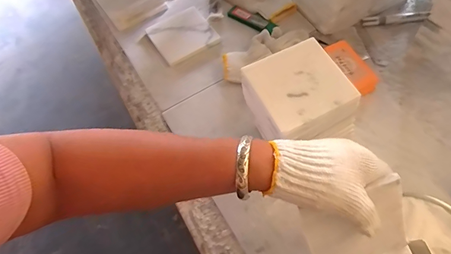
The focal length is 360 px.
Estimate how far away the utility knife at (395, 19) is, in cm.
66.0
